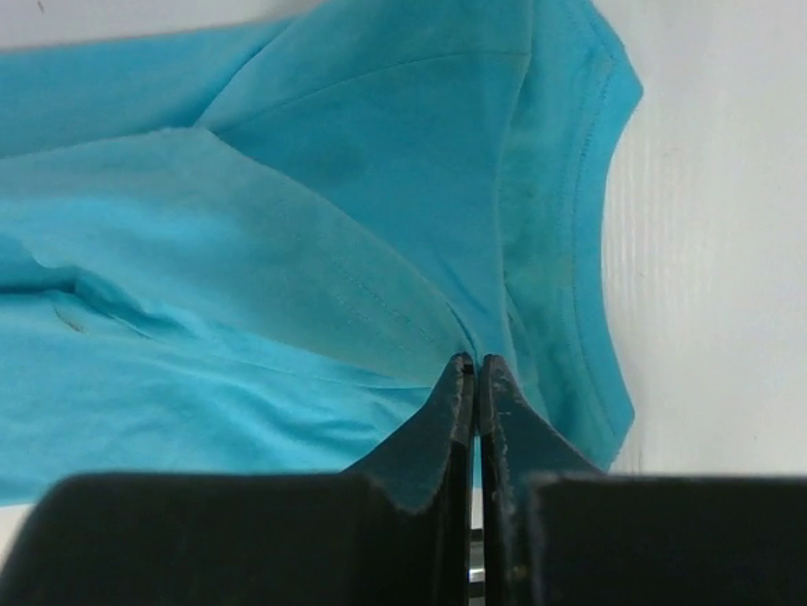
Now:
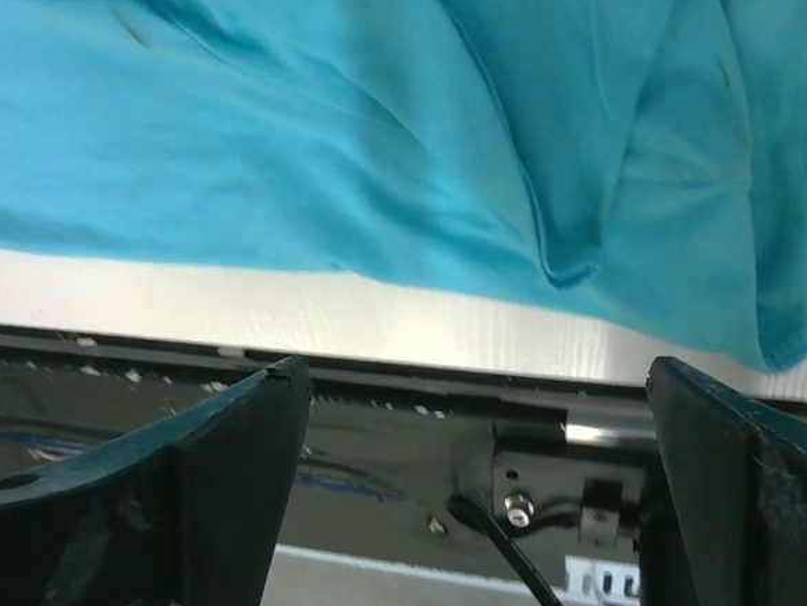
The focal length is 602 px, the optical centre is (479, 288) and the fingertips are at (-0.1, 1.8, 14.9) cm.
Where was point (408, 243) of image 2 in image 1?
[303, 449]
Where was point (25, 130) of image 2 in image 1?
out of view
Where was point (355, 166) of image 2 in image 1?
[258, 399]
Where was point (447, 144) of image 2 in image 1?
[329, 378]
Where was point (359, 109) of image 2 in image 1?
[260, 360]
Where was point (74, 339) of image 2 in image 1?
out of view
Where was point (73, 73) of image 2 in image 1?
[4, 354]
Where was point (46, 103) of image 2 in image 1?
out of view
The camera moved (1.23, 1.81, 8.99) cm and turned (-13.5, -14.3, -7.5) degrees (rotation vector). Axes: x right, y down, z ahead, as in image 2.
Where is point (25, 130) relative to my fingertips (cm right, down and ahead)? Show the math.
Same point in image 1: out of view, so can't triangulate
Estimated depth ≈ 24.3 cm
Right of the camera ≈ -18.5 cm
Down from the camera ≈ -6.4 cm
From the fingertips = (right, down, depth) - fingertips = (-18.5, -6.4, 24.3) - (-0.1, 1.8, 14.9) = (-18.4, -8.2, 9.4) cm
Between the fingers? no
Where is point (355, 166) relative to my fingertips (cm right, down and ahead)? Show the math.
Same point in image 1: (258, 399)
Lens distortion: small
With the camera's turn undone = (258, 399) rotated by (13.5, 14.3, 7.5) degrees = (416, 235)
Parallax in y = 235 - 166 = 69 px
Pixels from centre = 235 - 288 = -53 px
Depth = (focal length * move down - pixels from centre * move ahead) / parallax = (602 * 1.81 - (-53) * 8.99) / 69 = (1089.62 - (-476.47)) / 69 = 1566.09 / 69 = 22.7 cm
Right of the camera = (x - centre x) * depth / focal length = (355 - 479) * 22.7 / 602 = -4.7 cm
Down from the camera = (y - centre y) * depth / focal length = (166 - 288) * 22.7 / 602 = -4.6 cm
From the fingertips = (right, down, depth) - fingertips = (-4.7, -4.6, 22.7) - (-0.1, 1.8, 14.9) = (-4.6, -6.4, 7.8) cm
Between the fingers? no
